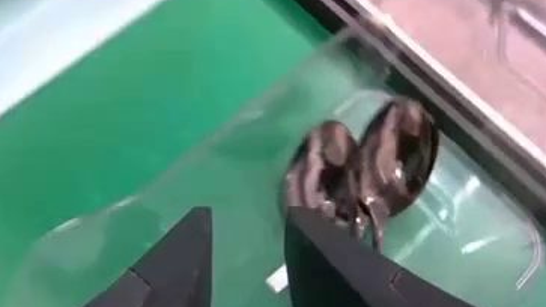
How far is the surface at (304, 273) from where the picture was taken, in m?
Answer:
0.093 m
Q: distance between the surface at (236, 304) and the surface at (435, 23), in m?
Answer:
0.234 m
Which is at less depth: the surface at (435, 23) or the surface at (476, 218)?
Answer:
The surface at (476, 218)
Guess how far the surface at (236, 304) is from the lens. Give it in m.
Answer:
0.260 m
Tell me how far into the scene the surface at (187, 50) sits, measured from the camera. Give it in m.
Answer:
0.316 m
Is the surface at (152, 199) in excess of 0.5 m from the lens?
Answer:
No
distance from camera to the surface at (233, 205), in m?
Answer:
0.282 m
